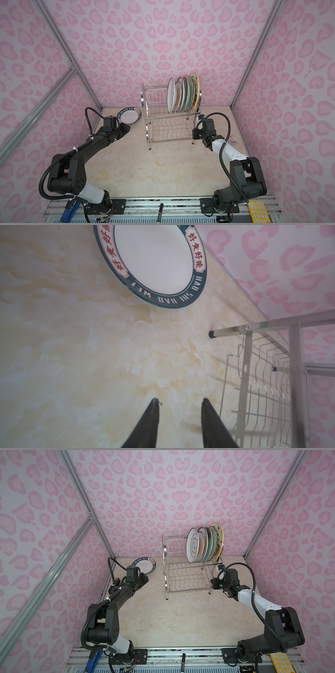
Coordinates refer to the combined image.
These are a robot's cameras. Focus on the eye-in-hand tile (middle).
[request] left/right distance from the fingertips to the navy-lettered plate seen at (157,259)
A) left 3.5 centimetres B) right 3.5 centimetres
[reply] A
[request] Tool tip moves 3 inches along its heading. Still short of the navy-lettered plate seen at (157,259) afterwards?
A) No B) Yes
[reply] B
